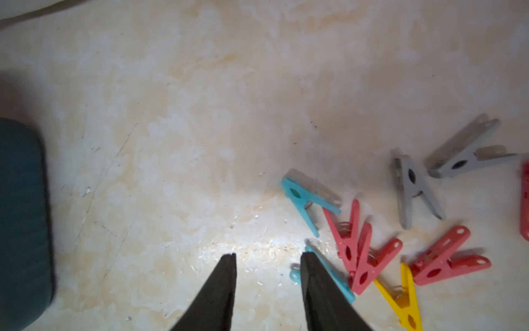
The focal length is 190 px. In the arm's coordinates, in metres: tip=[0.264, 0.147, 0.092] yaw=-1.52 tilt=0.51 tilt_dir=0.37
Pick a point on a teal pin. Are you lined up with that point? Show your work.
Teal pin: at (305, 200)
Where the gripper would land: (286, 222)
Gap right in the picture ≈ 0.017 m
Gap up in the picture ≈ 0.022 m
Picture right, in the arm's axes = (cos(yaw), sin(yaw)) = (cos(-1.52), sin(-1.52)) = (0.051, -0.999)
Picture up, in the arm's axes = (-sin(yaw), cos(yaw)) = (0.999, 0.051)
Move = gap right * picture right + gap up * picture up = 0.017 * (0.051, -0.999) + 0.022 * (0.999, 0.051) = (0.023, -0.016) m
Target = tip + move = (0.264, 0.147) + (0.023, -0.016) = (0.287, 0.131) m
Length of the move = sqrt(0.023^2 + (-0.016)^2) = 0.028 m
Lined up (within 0.02 m)? 0.028 >= 0.02, so no
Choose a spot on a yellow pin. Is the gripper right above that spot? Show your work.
Yellow pin: at (403, 298)
Where the gripper would land: (286, 222)
Gap right in the picture ≈ 0.100 m
Gap up in the picture ≈ -0.054 m
Picture right, in the arm's axes = (cos(yaw), sin(yaw)) = (cos(-1.52), sin(-1.52)) = (0.051, -0.999)
Picture up, in the arm's axes = (-sin(yaw), cos(yaw)) = (0.999, 0.051)
Move = gap right * picture right + gap up * picture up = 0.100 * (0.051, -0.999) + (-0.054) * (0.999, 0.051) = (-0.049, -0.103) m
Target = tip + move = (0.264, 0.147) + (-0.049, -0.103) = (0.215, 0.044) m
Length of the move = sqrt((-0.049)^2 + (-0.103)^2) = 0.114 m
Lined up (within 0.02 m)? 0.114 >= 0.02, so no
